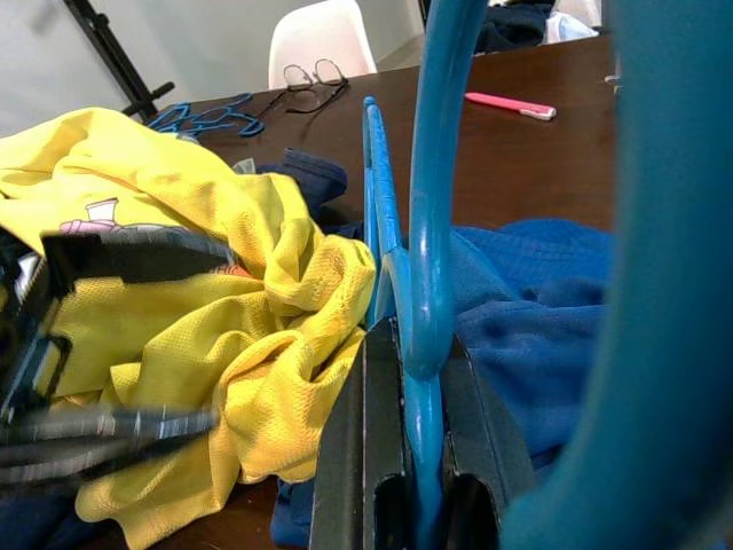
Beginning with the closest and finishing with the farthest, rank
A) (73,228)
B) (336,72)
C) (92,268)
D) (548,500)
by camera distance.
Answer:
(548,500) < (92,268) < (73,228) < (336,72)

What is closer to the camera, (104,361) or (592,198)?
(104,361)

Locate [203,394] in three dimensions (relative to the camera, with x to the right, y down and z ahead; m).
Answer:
(-0.073, 0.057, 0.212)

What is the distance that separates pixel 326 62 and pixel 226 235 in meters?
0.657

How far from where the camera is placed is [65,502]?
236 millimetres

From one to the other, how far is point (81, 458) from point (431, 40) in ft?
0.453

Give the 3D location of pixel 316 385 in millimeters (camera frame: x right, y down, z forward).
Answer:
(-16, 39, 158)

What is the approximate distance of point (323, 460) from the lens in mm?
68

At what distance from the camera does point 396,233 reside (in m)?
0.101

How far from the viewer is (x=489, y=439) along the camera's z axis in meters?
0.069

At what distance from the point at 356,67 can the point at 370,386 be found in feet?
2.814

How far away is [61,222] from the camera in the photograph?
26.7 cm

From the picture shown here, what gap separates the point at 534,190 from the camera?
33.9 centimetres

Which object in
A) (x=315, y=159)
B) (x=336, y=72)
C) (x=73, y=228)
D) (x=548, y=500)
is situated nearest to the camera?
(x=548, y=500)

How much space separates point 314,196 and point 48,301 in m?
0.212

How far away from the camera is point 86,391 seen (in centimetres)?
20.4

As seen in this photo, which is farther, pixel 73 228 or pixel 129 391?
pixel 73 228

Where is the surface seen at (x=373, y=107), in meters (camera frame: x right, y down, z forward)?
(0.004, -0.061, 0.174)

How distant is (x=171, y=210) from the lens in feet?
0.987

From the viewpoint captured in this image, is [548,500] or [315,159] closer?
[548,500]

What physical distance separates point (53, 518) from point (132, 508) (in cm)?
5.5

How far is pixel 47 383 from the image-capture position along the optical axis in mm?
167

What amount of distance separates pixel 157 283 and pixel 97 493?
0.309 ft
